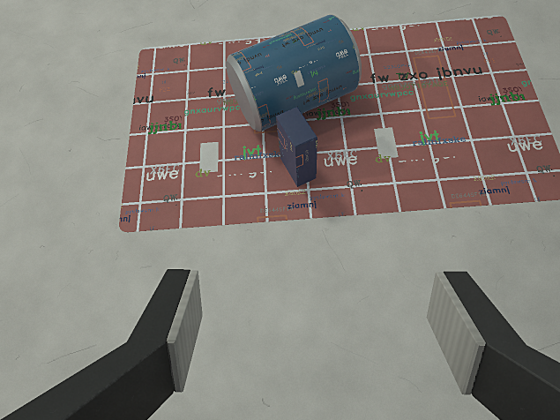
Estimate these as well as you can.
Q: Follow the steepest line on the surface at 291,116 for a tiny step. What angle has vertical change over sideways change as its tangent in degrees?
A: 0
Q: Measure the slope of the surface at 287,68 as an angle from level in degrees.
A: 31
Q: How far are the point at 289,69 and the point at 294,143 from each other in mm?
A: 76
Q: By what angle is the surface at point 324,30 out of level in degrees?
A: 0
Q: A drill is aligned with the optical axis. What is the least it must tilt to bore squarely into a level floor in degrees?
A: 25
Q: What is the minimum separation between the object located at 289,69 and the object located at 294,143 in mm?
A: 21
